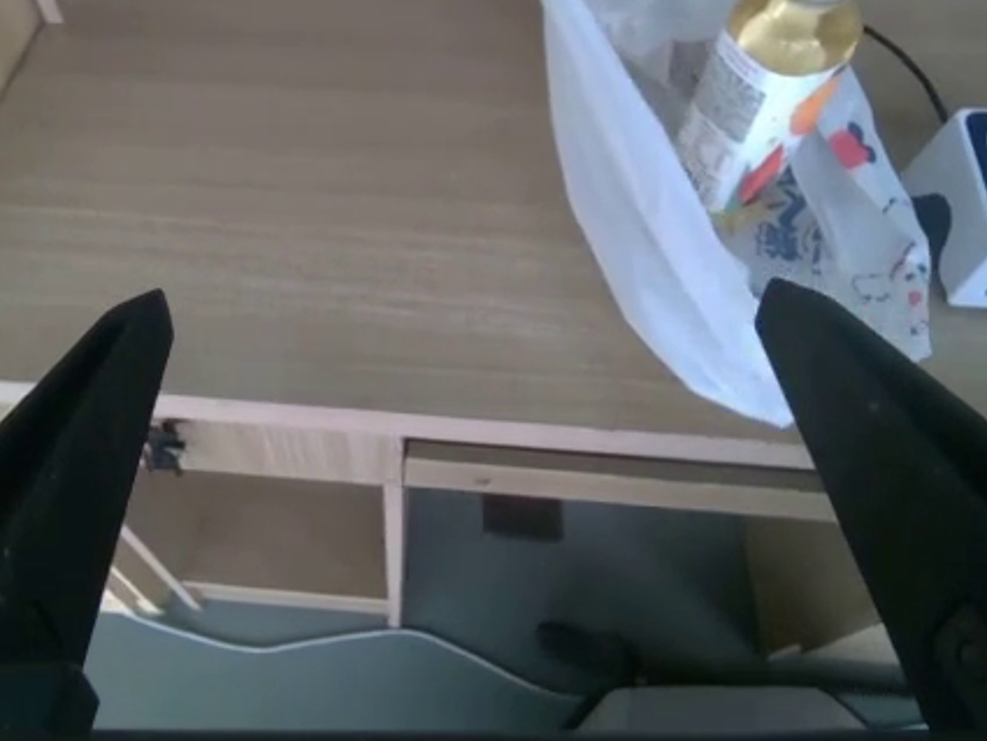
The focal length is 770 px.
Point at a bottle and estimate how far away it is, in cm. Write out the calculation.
Location: (795, 26)
Opposite edges: (721, 37), (830, 93)
Size in pixels = √((830 - 721)² + (93 - 37)²) = 123 px
Real size ≈ 6.6 cm
Distance = focal length · real size / size in pixels = 770 · 6.6 / 123 = 41.3 cm
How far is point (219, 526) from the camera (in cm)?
97.8
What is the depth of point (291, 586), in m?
0.94
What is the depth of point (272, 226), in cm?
49.2
